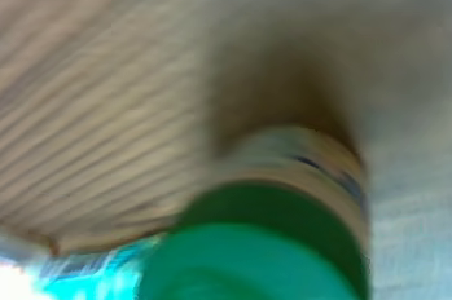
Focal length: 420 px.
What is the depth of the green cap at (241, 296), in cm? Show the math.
Actual size ~ 6.1 cm
Endpoints: (139, 296), (367, 296)
Apparent size = 367 - 139 = 228 px
Depth = focal length * actual size / apparent size = 420 * 6.1 / 228 = 11.2 cm
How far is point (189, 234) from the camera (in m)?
0.10
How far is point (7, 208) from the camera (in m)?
0.23
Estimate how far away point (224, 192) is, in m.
0.12
